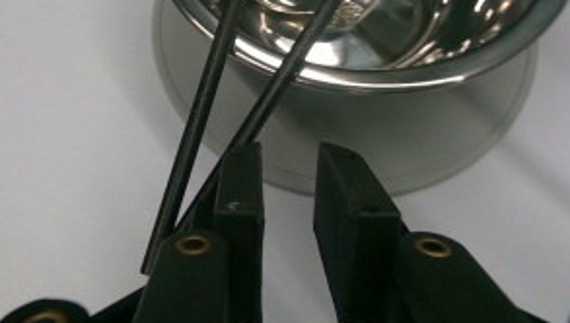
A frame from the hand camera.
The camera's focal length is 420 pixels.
I'd like the distance from the camera to point (530,288). Tell me briefly.
Somewhere near 151 mm.

I'd like the distance from the camera to point (327,72). Tell me briefly.
Somewhere near 117 mm.

I'd like the distance from the camera to point (135,150). Tell me briefly.
Somewhere near 160 mm.

I'd like the distance from the camera to point (331,49). Tell me briefly.
Somewhere near 172 mm.

I'd like the distance from the camera to point (370,82). Tell me briefly.
Somewhere near 116 mm.

I'd like the distance from the camera to point (45,253). Tell me briefly.
Somewhere near 145 mm.

In this picture, how far from the camera is point (362,218)? Tell me briefly.
72 mm or so.

Can you estimate how far point (362,218) is from point (45,253)? Tell me briefly.
Looks like 125 mm.

